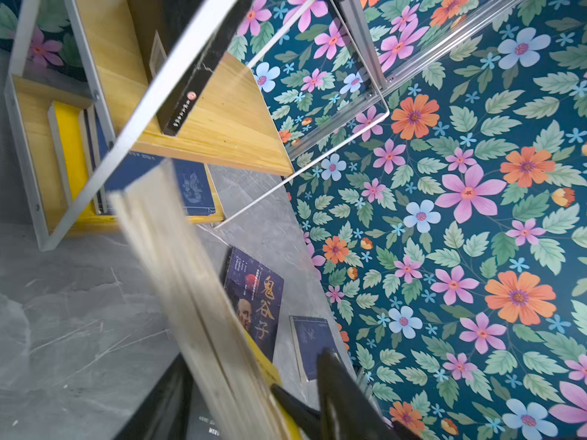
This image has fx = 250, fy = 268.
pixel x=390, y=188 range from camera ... 0.810 m.
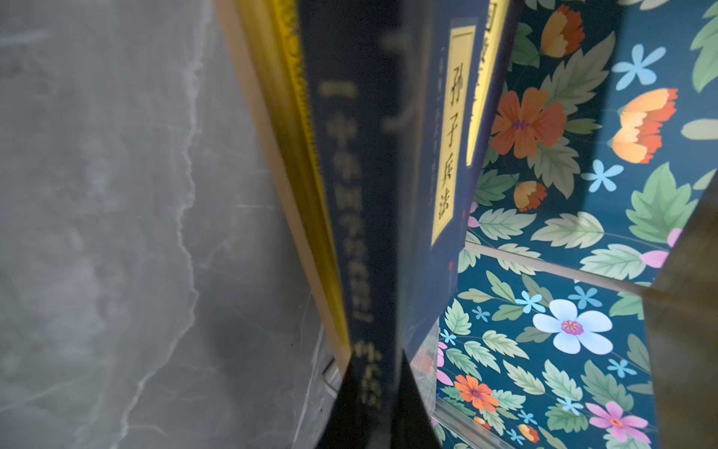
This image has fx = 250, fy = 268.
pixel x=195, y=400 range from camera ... 0.122 m.
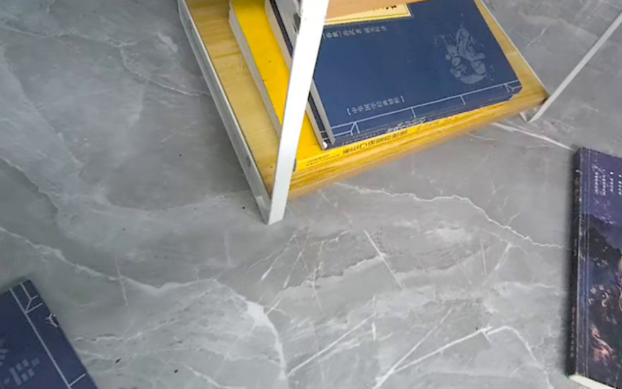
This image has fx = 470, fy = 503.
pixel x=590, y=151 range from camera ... 0.433 m.
